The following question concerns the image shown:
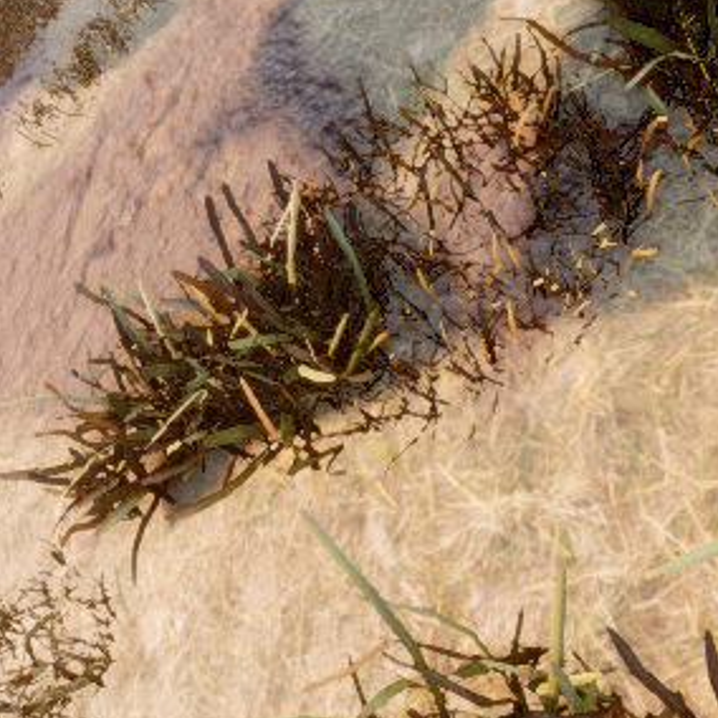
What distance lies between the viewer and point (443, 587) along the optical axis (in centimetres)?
435

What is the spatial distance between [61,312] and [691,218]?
5823 mm

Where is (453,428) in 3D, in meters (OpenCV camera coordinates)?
(0.52, 0.37, 4.65)

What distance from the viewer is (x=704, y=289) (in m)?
4.09

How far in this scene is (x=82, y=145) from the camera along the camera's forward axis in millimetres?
8920

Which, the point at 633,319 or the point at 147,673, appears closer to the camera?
the point at 633,319

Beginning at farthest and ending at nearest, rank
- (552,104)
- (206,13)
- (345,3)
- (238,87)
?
(206,13), (238,87), (345,3), (552,104)

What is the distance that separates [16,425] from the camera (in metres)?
7.44

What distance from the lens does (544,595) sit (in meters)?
4.03

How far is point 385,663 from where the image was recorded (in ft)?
14.4

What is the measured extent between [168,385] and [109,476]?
758mm

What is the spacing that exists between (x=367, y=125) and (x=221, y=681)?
396 cm

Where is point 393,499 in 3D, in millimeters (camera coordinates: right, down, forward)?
(179, 780, 4728)

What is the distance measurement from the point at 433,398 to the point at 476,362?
30 centimetres

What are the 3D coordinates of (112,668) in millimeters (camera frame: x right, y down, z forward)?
(-1658, 2033, 5499)

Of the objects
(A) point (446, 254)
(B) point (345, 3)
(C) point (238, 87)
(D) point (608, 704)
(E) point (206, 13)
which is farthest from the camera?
(E) point (206, 13)

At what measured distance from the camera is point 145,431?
5.57 metres

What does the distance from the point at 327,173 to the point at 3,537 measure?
4.08m

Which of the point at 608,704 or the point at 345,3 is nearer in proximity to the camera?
the point at 608,704

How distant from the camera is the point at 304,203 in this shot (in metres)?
5.73

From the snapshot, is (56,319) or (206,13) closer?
(56,319)

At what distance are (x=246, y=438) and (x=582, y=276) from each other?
2221mm

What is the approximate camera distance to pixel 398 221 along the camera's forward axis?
17.4ft
